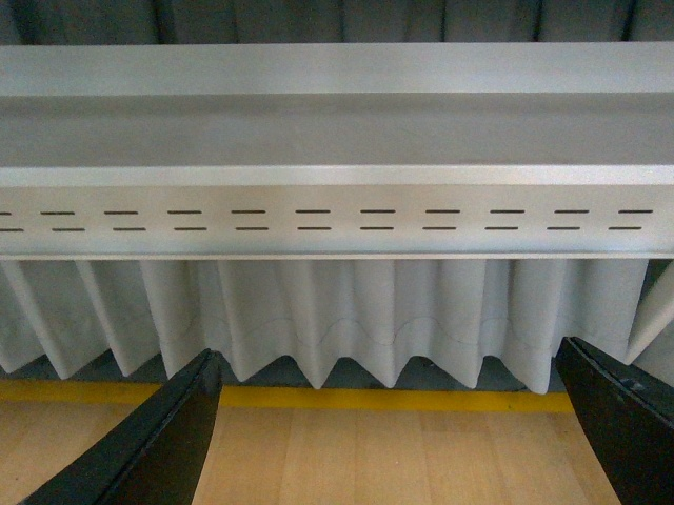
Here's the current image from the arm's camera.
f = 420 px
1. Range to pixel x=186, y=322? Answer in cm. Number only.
76.8
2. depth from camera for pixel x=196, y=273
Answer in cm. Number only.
75.1
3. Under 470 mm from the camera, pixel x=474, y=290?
no
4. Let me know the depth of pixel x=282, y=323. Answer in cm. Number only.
80.0
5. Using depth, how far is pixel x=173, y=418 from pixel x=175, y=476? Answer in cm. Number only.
1.2
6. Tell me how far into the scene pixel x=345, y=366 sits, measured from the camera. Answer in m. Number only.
0.816
